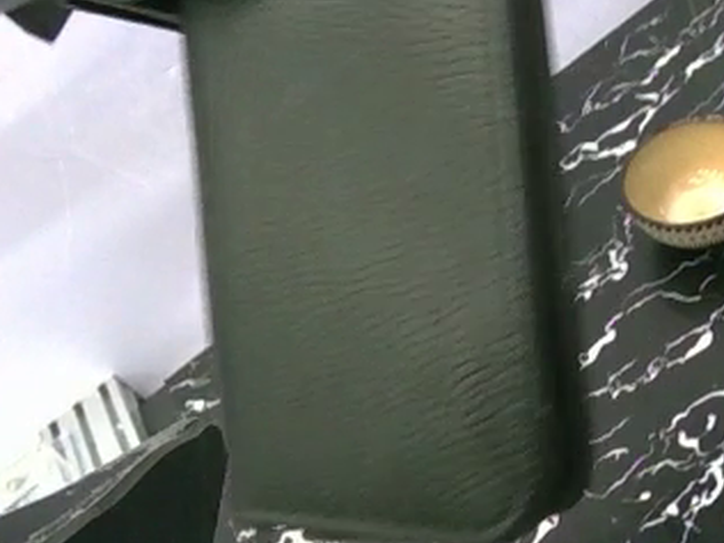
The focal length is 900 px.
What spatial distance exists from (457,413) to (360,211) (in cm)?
4.7

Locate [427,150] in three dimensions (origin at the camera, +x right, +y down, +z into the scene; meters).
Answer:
(0.013, -0.024, 0.178)

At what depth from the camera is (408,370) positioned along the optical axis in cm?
18.0

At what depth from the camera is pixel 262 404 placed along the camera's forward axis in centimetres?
20.9

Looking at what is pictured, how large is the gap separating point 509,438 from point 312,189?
0.071 meters

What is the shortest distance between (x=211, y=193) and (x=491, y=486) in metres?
0.101

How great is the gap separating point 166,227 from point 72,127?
127 mm

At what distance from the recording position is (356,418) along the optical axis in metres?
0.189

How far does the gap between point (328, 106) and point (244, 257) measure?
0.138 feet

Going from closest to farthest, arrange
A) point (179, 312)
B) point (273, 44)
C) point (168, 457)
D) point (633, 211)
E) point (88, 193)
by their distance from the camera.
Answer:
point (168, 457), point (273, 44), point (633, 211), point (88, 193), point (179, 312)

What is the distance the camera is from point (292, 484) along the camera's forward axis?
20.3 cm

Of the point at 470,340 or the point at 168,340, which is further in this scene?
the point at 168,340

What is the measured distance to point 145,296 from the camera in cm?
88.4

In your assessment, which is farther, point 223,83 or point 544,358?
point 223,83

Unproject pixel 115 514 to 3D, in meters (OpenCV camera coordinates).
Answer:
(-0.029, 0.029, 0.108)

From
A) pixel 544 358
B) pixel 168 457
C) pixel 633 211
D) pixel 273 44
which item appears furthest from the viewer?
pixel 633 211

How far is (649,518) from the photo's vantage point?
56.0 centimetres

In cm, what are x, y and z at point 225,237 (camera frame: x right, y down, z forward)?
(-3.2, -0.8, 21.8)

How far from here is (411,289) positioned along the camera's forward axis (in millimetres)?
180

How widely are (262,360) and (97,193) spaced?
0.639 m

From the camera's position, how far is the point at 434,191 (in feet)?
0.580

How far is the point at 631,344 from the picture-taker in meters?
0.650

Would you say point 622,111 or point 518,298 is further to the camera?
point 622,111
